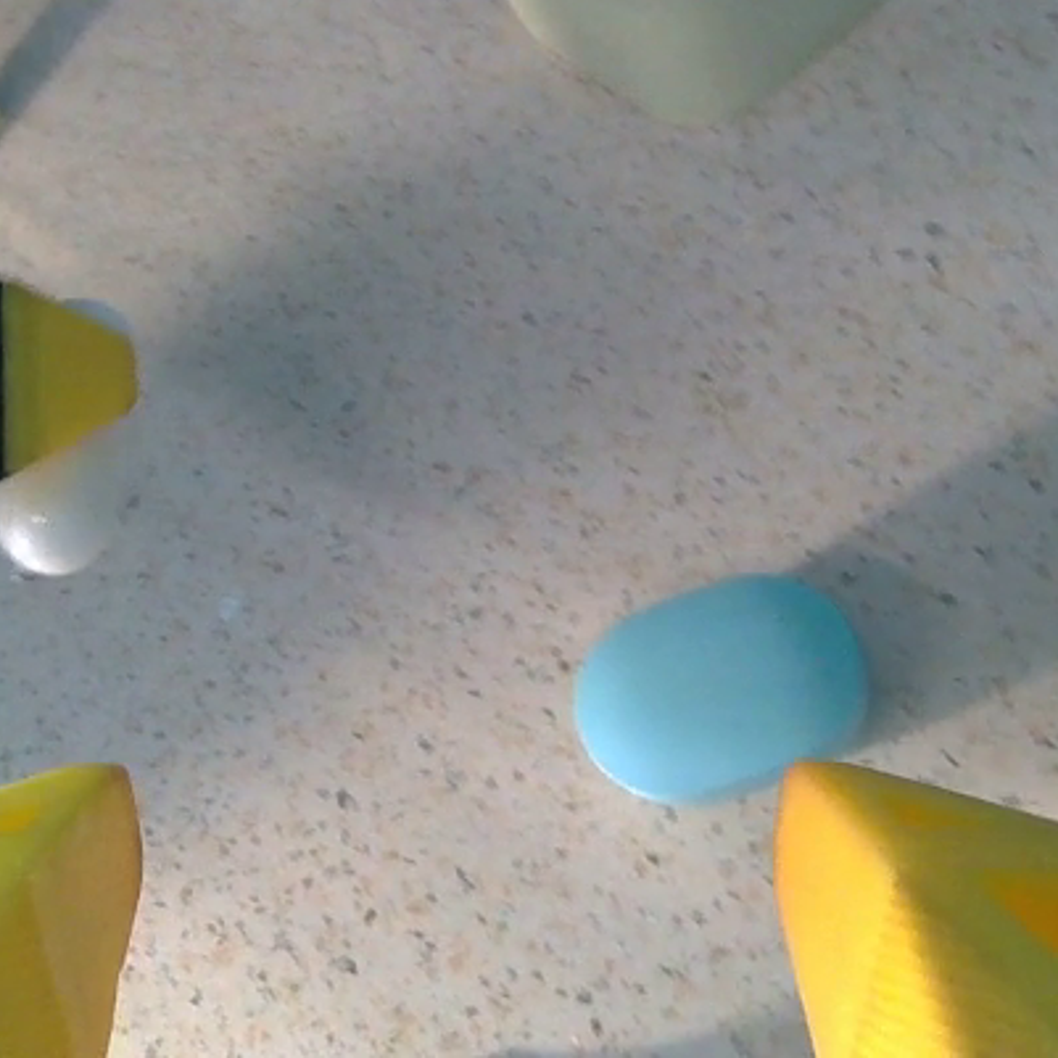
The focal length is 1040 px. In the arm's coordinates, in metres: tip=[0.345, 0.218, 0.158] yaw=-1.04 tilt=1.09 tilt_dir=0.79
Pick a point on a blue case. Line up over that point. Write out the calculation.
Blue case: pixel (724, 687)
Spot straight below the gripper: (777, 962)
Error right in the image: about 0.003 m
Error up in the image: about 0.047 m
Image right, in the arm's axes = (cos(yaw), sin(yaw)) = (cos(-1.04), sin(-1.04)) = (0.506, -0.862)
Image up, in the arm's axes = (-sin(yaw), cos(yaw)) = (0.862, 0.506)
Move = error right * image right + error up * image up = 0.003 * (0.506, -0.862) + 0.047 * (0.862, 0.506) = (0.042, 0.021) m
Goal = tip + move = (0.345, 0.218) + (0.042, 0.021) = (0.387, 0.239) m
Distance to move = sqrt(0.042^2 + 0.021^2) = 0.047 m
Lined up before moving (within 0.02 m)? 0.047 >= 0.02, so no
